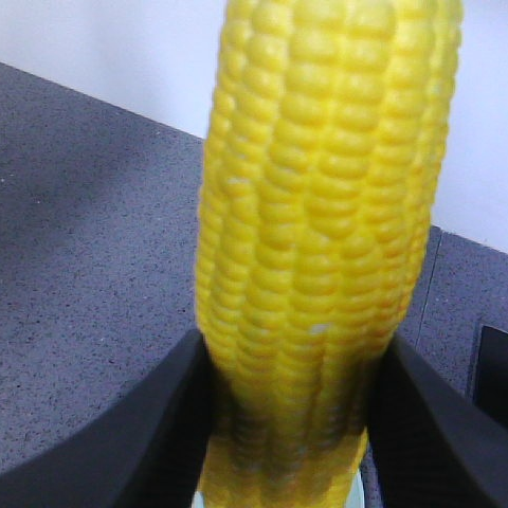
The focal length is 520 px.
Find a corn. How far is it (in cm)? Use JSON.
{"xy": [327, 140], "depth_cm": 7.7}
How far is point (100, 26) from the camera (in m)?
0.499
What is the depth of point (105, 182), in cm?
50.5
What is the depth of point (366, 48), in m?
0.073
